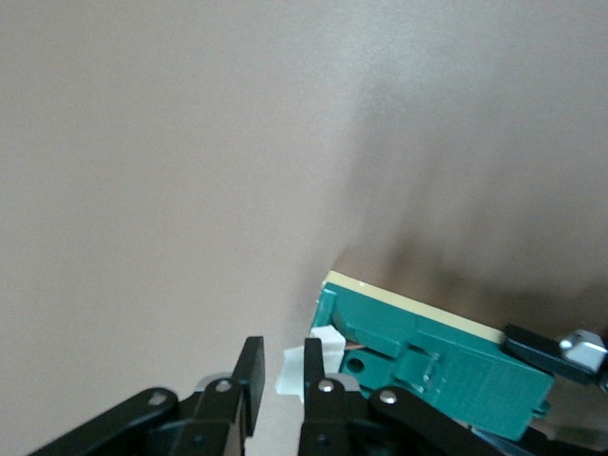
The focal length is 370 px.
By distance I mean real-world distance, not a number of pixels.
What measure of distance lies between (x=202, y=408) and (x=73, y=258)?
217 millimetres

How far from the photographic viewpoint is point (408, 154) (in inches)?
7.30

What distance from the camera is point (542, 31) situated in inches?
6.17

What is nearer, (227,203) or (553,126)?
(553,126)

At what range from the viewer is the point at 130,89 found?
0.721 ft

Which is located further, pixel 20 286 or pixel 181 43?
pixel 20 286

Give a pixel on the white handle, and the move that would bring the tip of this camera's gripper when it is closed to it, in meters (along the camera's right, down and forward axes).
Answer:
(293, 370), offset (0.005, 0.001, -0.005)

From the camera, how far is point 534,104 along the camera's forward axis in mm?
165

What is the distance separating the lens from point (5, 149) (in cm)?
26.0

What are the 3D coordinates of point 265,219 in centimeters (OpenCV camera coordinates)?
(-2.4, -0.6, 21.7)

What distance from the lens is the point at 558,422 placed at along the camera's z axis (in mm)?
202

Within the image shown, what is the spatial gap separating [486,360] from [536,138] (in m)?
0.107

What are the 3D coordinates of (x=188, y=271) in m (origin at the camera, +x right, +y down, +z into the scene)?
(-0.078, 0.028, 0.243)

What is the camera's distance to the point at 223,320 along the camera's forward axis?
246 mm

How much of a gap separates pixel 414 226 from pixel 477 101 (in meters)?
0.067

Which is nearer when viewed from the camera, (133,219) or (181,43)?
(181,43)

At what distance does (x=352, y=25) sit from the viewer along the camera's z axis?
6.96 inches

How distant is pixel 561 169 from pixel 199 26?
197 millimetres
